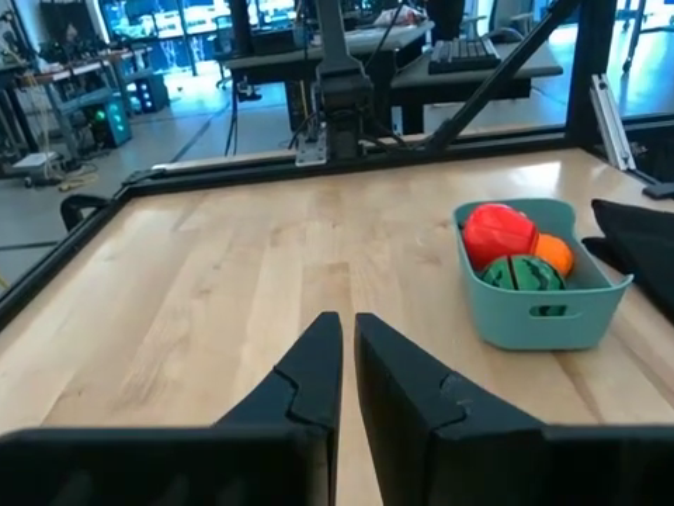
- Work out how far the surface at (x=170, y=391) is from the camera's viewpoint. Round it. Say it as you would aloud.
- thirty-four centimetres
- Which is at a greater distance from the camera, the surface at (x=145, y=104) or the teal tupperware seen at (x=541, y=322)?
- the surface at (x=145, y=104)
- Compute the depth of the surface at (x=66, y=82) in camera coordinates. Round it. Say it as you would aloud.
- three hundred ninety-one centimetres
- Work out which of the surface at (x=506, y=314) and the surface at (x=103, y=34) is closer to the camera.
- the surface at (x=506, y=314)
